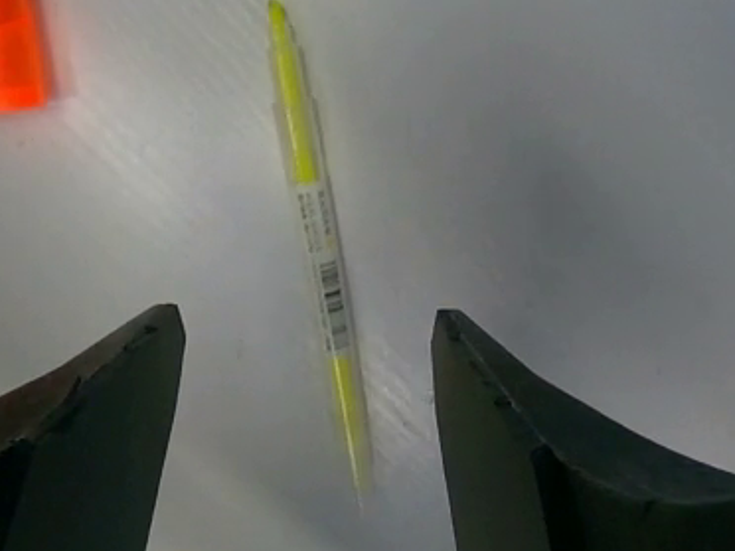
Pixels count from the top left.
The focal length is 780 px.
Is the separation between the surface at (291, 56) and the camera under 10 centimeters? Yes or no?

no

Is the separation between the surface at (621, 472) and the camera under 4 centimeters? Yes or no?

no

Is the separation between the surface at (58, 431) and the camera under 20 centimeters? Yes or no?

yes

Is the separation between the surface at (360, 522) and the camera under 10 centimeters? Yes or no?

no

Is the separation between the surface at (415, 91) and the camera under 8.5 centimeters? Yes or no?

no

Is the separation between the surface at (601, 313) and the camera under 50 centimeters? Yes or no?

yes

